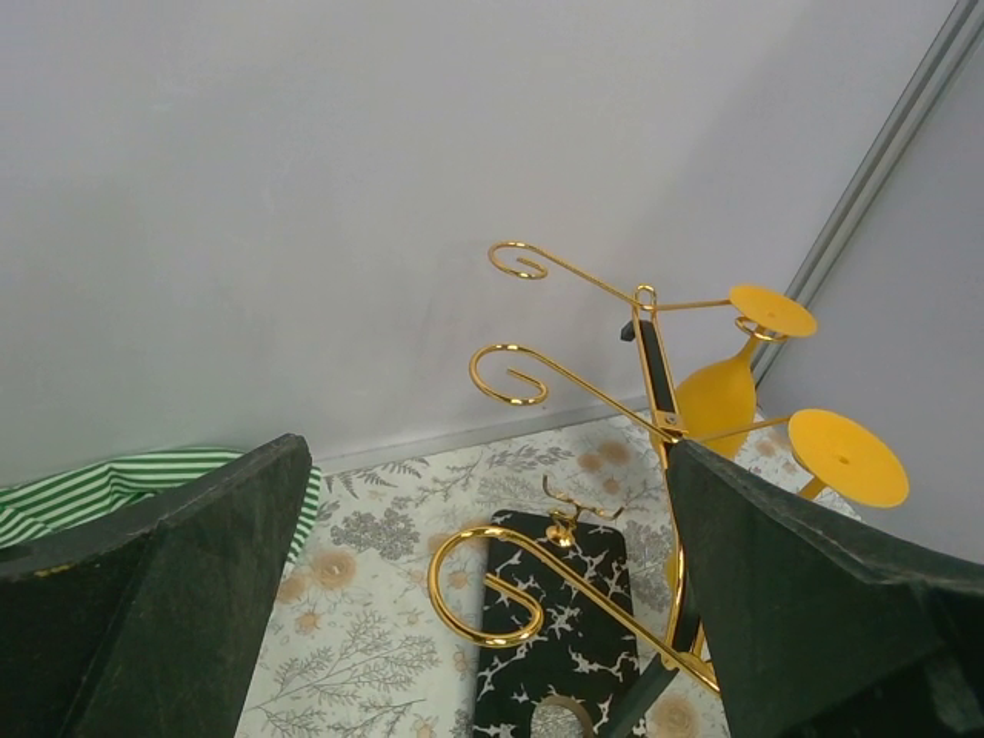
Operator: How far am I from the curled hook at pixel (674,660), measured at the fingertips (cm)? No need to be exact. Don't use digits.
Robot: Eighteen centimetres.
